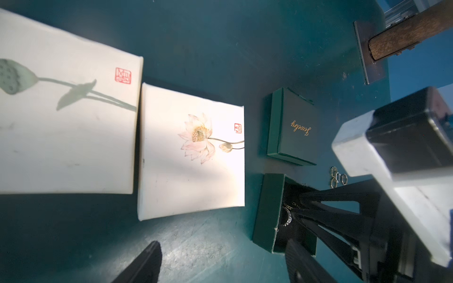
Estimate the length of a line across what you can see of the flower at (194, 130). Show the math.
Real span ≈ 3.2 cm
Opposite edges: (192, 115), (199, 157)
Apparent span = √((199 − 192)² + (157 − 115)²) = 43 px
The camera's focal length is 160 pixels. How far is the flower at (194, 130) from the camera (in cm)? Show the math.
Distance from the camera = focal length × real span ÷ apparent span = 160 × 3.2 ÷ 43 = 11.9 cm
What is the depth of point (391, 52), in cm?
37.3
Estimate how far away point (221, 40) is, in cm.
18.4
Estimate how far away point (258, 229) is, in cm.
18.5
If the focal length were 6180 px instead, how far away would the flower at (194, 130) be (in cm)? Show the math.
Distance from the camera = focal length × real span ÷ apparent span = 6180 × 3.2 ÷ 43 = 459.9 cm
